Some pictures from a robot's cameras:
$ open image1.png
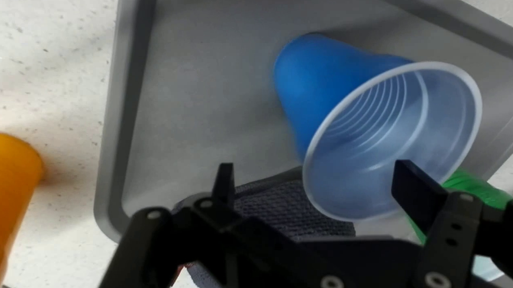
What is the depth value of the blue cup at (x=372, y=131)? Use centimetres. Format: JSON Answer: {"estimate_cm": 19.9}
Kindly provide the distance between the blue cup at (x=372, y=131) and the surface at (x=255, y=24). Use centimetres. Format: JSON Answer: {"estimate_cm": 11.2}
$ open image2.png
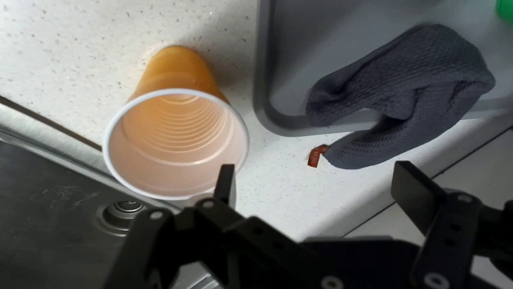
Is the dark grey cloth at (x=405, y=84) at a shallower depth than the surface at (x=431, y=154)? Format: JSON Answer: {"estimate": true}
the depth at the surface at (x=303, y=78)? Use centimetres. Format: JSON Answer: {"estimate_cm": 31.6}
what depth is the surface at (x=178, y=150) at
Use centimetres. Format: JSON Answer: {"estimate_cm": 24.5}
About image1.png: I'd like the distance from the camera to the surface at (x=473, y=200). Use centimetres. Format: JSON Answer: {"estimate_cm": 11.1}
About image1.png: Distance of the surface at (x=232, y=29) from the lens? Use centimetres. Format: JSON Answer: {"estimate_cm": 21.2}
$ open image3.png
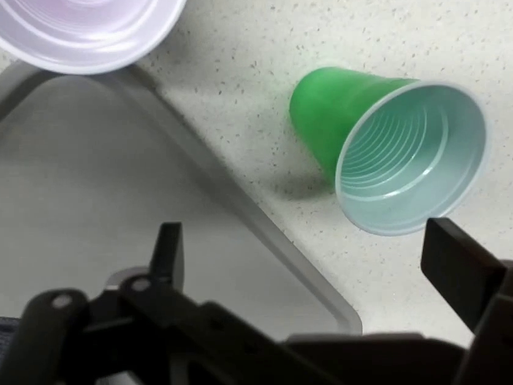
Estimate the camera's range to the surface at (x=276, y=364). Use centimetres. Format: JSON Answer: {"estimate_cm": 7.9}
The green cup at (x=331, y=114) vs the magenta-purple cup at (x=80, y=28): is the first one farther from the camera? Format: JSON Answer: {"estimate": true}
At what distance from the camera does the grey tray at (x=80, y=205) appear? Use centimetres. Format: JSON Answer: {"estimate_cm": 32.6}
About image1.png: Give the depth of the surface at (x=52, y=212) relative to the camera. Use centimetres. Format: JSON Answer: {"estimate_cm": 27.2}
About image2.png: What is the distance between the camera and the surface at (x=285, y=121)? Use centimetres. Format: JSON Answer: {"estimate_cm": 33.9}
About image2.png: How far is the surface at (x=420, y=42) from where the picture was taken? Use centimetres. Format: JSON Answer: {"estimate_cm": 28.1}
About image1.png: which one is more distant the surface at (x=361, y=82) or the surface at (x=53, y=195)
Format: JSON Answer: {"estimate": "surface at (x=53, y=195)"}
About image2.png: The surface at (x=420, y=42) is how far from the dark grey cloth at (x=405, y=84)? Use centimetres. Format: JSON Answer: {"estimate_cm": 4.7}
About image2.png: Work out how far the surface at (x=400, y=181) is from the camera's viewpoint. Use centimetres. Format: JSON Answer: {"estimate_cm": 15.0}
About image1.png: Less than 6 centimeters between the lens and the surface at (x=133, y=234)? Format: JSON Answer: {"estimate": false}
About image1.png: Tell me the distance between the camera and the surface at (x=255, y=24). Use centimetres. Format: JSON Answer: {"estimate_cm": 21.3}
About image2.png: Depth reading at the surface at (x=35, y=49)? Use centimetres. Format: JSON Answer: {"estimate_cm": 24.3}
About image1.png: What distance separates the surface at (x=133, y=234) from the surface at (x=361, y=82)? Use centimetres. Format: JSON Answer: {"estimate_cm": 10.7}
